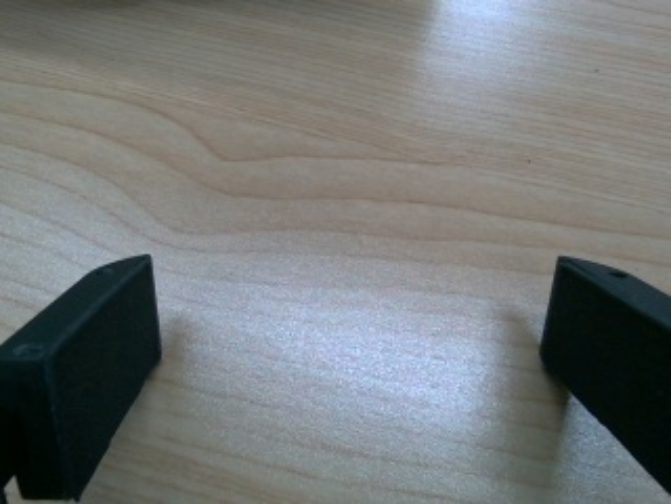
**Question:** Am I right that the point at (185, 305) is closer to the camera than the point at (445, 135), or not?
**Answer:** Yep.

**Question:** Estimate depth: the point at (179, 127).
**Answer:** Around 5.1 inches.

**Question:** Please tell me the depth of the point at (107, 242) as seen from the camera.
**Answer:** Around 4.4 inches.

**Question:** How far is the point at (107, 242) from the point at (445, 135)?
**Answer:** Around 3.8 inches.

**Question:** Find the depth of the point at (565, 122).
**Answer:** Around 5.4 inches.

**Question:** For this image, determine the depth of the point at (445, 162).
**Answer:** Around 5.1 inches.

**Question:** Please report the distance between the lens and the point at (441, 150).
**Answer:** Around 5.2 inches.

